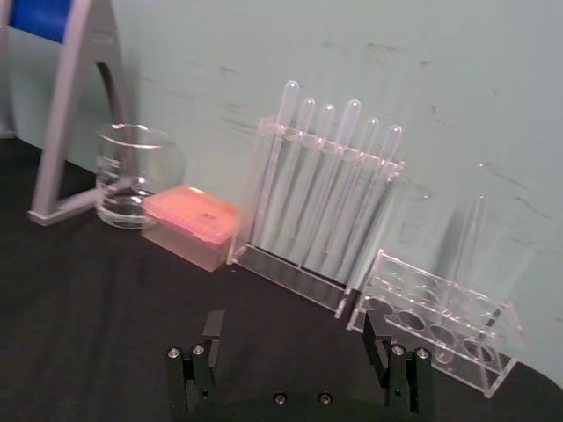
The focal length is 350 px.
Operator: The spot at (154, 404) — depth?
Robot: About 25.7 cm.
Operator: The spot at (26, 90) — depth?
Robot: About 58.1 cm.
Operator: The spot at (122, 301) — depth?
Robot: About 33.8 cm.
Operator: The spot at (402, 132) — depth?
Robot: About 37.9 cm.
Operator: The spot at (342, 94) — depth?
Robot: About 39.0 cm.
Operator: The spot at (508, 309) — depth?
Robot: About 38.4 cm.
